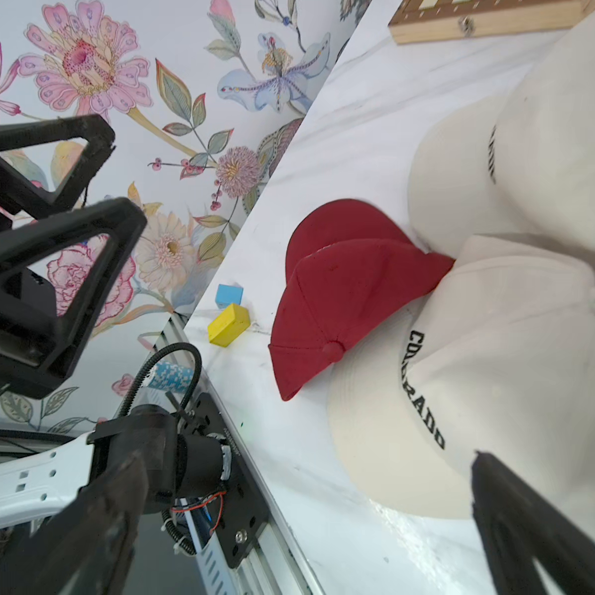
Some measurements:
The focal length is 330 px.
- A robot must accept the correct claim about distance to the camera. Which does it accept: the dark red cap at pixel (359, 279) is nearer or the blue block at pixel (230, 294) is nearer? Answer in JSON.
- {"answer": "the dark red cap is nearer"}
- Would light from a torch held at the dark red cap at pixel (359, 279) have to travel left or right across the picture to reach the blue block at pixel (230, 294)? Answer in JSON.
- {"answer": "left"}
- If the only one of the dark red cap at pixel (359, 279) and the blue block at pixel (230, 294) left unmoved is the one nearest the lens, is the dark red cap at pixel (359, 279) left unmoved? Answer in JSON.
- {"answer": "yes"}
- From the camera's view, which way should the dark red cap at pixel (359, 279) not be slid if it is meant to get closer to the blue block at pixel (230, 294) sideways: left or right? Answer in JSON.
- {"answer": "right"}
